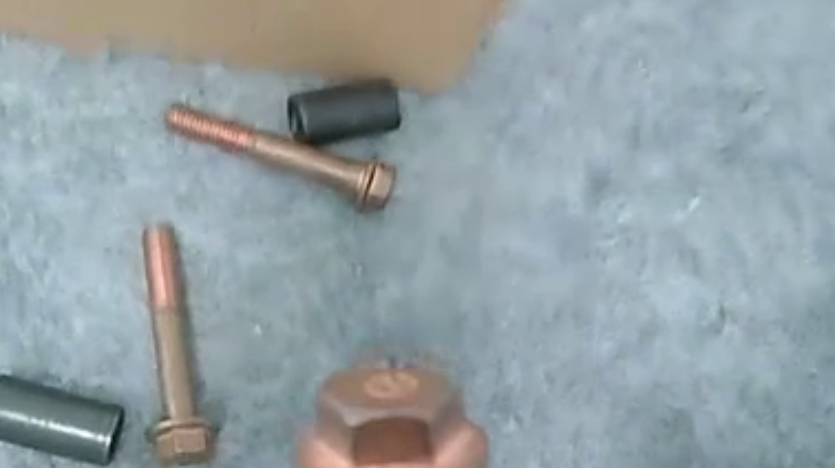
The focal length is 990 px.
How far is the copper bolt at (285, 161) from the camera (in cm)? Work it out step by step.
True span ≈ 7.2 cm
Edge pixels: (171, 129), (390, 191)
Span in pixels = √((390 − 171)² + (191 − 129)²) = 228 px
Distance = focal length × true span ÷ span in pixels = 990 × 7.2 ÷ 228 = 31.3 cm
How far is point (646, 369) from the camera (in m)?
0.340
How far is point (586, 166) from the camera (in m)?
0.360
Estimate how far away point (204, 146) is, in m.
0.322
